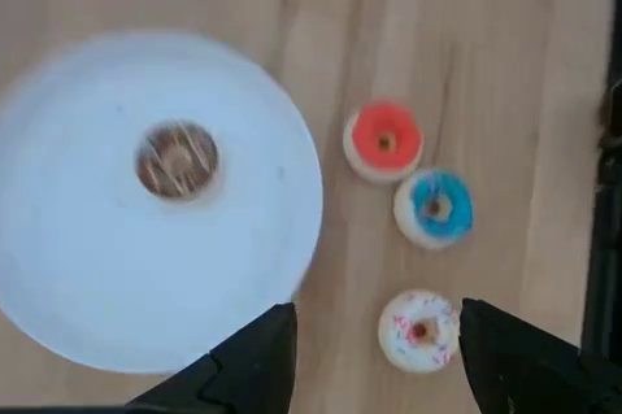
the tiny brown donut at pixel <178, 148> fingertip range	17.7 cm.
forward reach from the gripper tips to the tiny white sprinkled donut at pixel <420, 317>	12.0 cm.
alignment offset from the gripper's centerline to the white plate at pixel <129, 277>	Left 13.2 cm, then down 5.0 cm.
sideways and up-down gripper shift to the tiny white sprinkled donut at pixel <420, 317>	Right 3.9 cm, then down 7.3 cm.
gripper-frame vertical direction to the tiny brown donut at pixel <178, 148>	Up.
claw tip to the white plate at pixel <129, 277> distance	18.9 cm.
